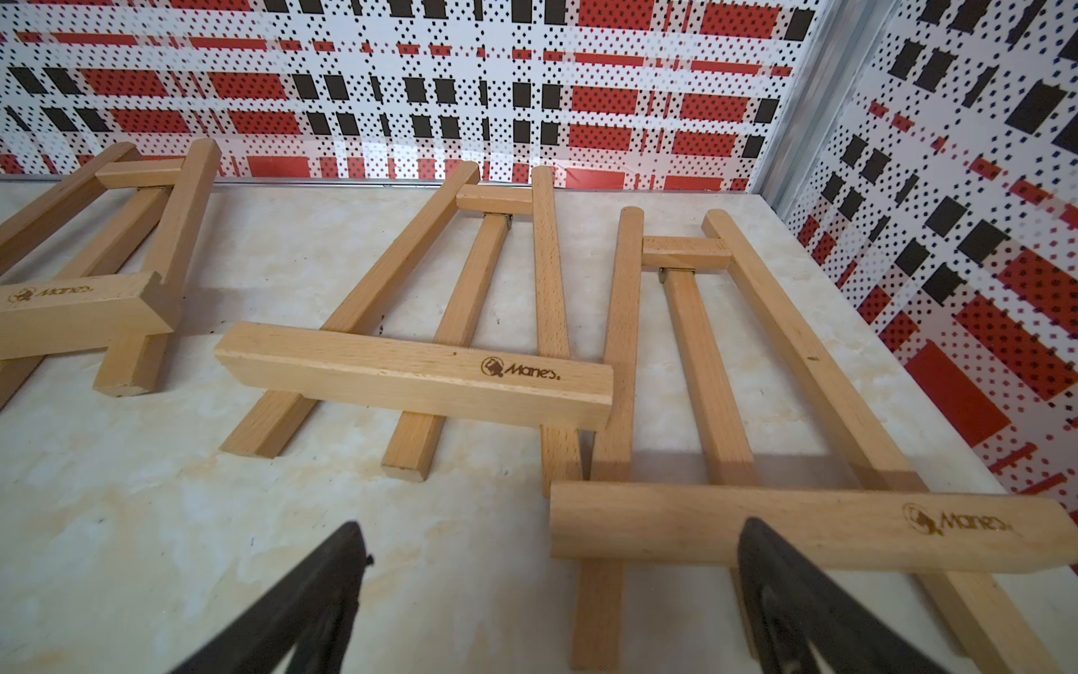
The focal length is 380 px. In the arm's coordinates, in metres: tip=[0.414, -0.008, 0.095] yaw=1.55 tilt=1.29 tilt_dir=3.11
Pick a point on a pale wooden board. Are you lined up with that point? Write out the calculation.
Pale wooden board: at (413, 443)
Going straight down, the gripper lands at: (532, 630)
Offset right in the picture: about -0.062 m
Offset up in the picture: about 0.067 m
Picture right, in the arm's axes = (cos(yaw), sin(yaw)) = (cos(1.55), sin(1.55)) = (0.021, 1.000)
Picture up, in the arm's axes = (-sin(yaw), cos(yaw)) = (-1.000, 0.021)
Move = offset right * picture right + offset up * picture up = -0.062 * (0.021, 1.000) + 0.067 * (-1.000, 0.021) = (-0.068, -0.061) m
Target = tip + move = (0.414, -0.008) + (-0.068, -0.061) = (0.346, -0.069) m
Distance to move = sqrt((-0.068)^2 + (-0.061)^2) = 0.091 m
Lined up (within 0.02 m)? 0.091 >= 0.02, so no
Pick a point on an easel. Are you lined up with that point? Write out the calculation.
Easel: at (118, 312)
Going straight down, the gripper lands at: (532, 630)
Offset right in the picture: about -0.226 m
Offset up in the picture: about 0.114 m
Picture right, in the arm's axes = (cos(yaw), sin(yaw)) = (cos(1.55), sin(1.55)) = (0.021, 1.000)
Picture up, in the arm's axes = (-sin(yaw), cos(yaw)) = (-1.000, 0.021)
Move = offset right * picture right + offset up * picture up = -0.226 * (0.021, 1.000) + 0.114 * (-1.000, 0.021) = (-0.119, -0.224) m
Target = tip + move = (0.414, -0.008) + (-0.119, -0.224) = (0.295, -0.232) m
Distance to move = sqrt((-0.119)^2 + (-0.224)^2) = 0.254 m
Lined up (within 0.02 m)? 0.254 >= 0.02, so no
